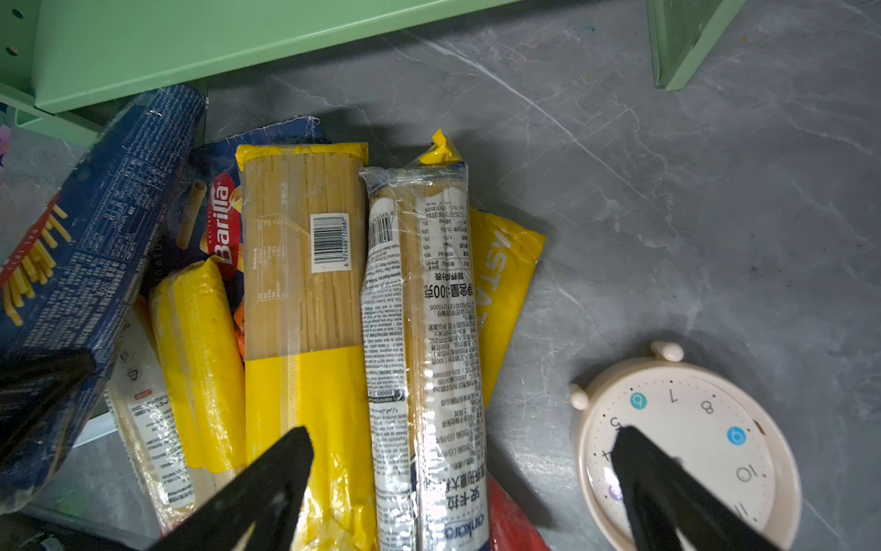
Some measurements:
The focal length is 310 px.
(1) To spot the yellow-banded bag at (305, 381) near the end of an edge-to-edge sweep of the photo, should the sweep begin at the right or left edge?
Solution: Right
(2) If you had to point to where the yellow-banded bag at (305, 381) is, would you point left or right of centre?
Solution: Left
